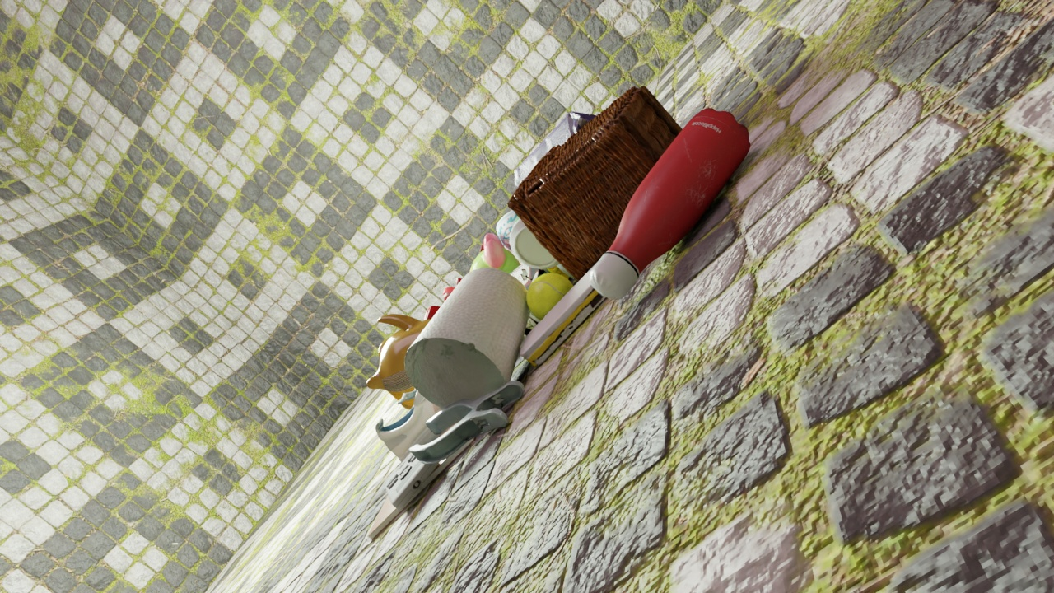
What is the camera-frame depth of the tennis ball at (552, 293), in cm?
99.0
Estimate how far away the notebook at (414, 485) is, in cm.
101.5
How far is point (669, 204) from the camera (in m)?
0.76
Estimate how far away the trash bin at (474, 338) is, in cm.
98.1
